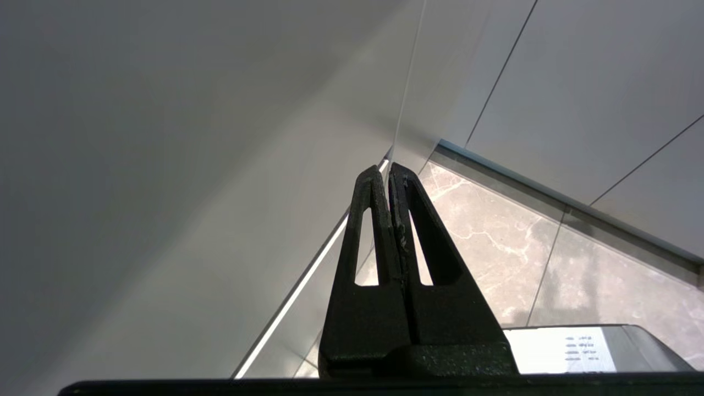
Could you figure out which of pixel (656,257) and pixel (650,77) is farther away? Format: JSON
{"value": "pixel (656,257)"}
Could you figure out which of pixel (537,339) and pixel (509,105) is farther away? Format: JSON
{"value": "pixel (509,105)"}
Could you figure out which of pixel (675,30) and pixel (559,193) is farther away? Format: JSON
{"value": "pixel (559,193)"}
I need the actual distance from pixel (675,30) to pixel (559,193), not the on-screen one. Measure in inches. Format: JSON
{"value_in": 17.2}
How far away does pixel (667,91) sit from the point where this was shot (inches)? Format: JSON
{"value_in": 22.5}
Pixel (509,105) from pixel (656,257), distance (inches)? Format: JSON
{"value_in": 22.1}
